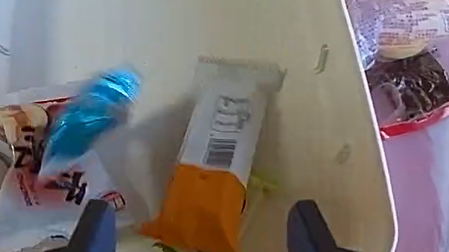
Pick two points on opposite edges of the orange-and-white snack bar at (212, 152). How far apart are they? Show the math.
Actual span ≈ 11.4 cm
Opposite edges: (188, 250), (235, 62)
Span in pixels = √((235 − 188)² + (250 − 62)²) = 194 px
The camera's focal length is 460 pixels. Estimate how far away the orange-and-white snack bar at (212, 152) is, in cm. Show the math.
Distance from the camera = focal length × actual span ÷ span in pixels = 460 × 11.4 ÷ 194 = 27.0 cm
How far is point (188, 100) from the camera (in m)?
0.297
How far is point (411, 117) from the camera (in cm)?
24.7
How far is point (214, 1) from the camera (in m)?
0.318
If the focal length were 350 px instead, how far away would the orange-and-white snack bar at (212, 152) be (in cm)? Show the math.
Distance from the camera = focal length × actual span ÷ span in pixels = 350 × 11.4 ÷ 194 = 20.6 cm
